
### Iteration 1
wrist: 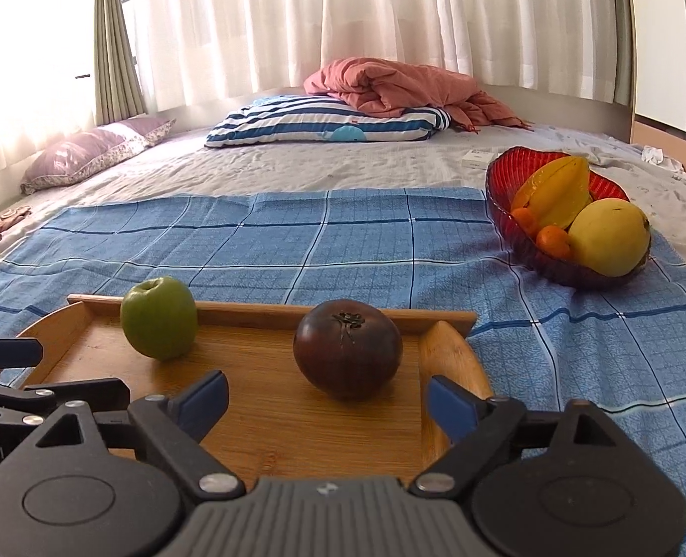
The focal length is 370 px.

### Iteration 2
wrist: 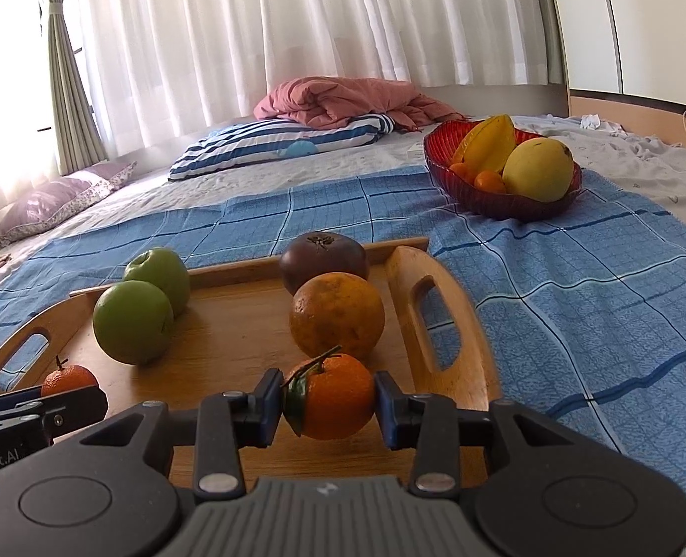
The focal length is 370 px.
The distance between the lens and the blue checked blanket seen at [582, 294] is 24.0 centimeters.
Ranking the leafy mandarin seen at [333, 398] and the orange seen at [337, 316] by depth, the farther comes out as the orange.
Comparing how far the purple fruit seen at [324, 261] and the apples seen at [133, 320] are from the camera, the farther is the purple fruit.
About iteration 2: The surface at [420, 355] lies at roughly 20.4 centimeters from the camera.
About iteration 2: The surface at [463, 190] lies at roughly 41.2 centimeters from the camera.
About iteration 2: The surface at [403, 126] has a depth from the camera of 120.4 centimeters.
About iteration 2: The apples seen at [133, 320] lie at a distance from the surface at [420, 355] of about 17.9 centimeters.
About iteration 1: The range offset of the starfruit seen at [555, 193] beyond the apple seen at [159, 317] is 12.4 centimeters.
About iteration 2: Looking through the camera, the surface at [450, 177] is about 42.0 centimeters away.
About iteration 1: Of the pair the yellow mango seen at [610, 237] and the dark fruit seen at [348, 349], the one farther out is the yellow mango.
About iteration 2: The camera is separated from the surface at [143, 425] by 7.0 centimeters.
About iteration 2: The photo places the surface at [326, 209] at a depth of 49.7 centimeters.
